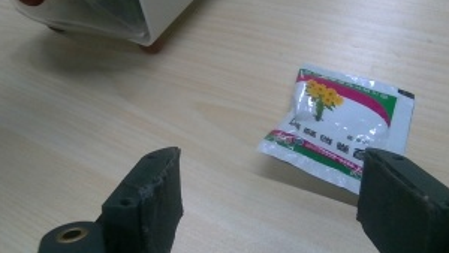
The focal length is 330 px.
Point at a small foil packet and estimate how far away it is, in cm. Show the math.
Pixel: (349, 114)
Edges: (293, 106), (403, 151)
Apparent size = √((403 - 293)² + (151 - 106)²) = 119 px
Actual size ≈ 6.2 cm
Depth = focal length × actual size / apparent size = 330 × 6.2 / 119 = 17.2 cm
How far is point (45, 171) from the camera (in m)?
0.18
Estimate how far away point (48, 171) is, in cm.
17.9
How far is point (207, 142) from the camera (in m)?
0.18
